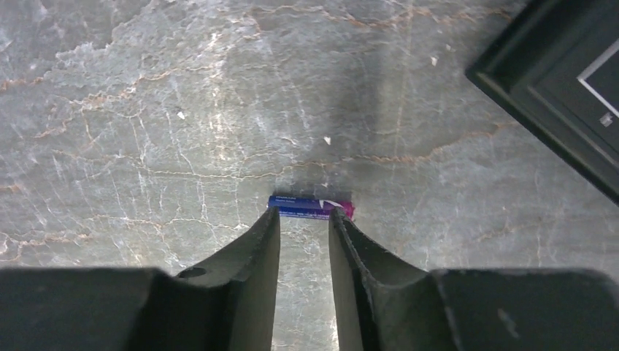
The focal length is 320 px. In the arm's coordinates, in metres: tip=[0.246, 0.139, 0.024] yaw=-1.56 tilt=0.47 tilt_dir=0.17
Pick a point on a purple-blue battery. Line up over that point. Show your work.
Purple-blue battery: pixel (297, 208)
Spot straight below the gripper: (307, 194)
Error right in the picture ~ -0.005 m
Error up in the picture ~ -0.006 m
Picture right, in the arm's axes = (cos(yaw), sin(yaw)) = (cos(-1.56), sin(-1.56)) = (0.011, -1.000)
Picture up, in the arm's axes = (-sin(yaw), cos(yaw)) = (1.000, 0.011)
Move = error right * picture right + error up * picture up = -0.005 * (0.011, -1.000) + (-0.006) * (1.000, 0.011) = (-0.006, 0.005) m
Target = tip + move = (0.246, 0.139) + (-0.006, 0.005) = (0.240, 0.144) m
Length of the move = sqrt((-0.006)**2 + 0.005**2) = 0.008 m
Already lined up (within 0.02 m)? 0.008 < 0.02, so yes
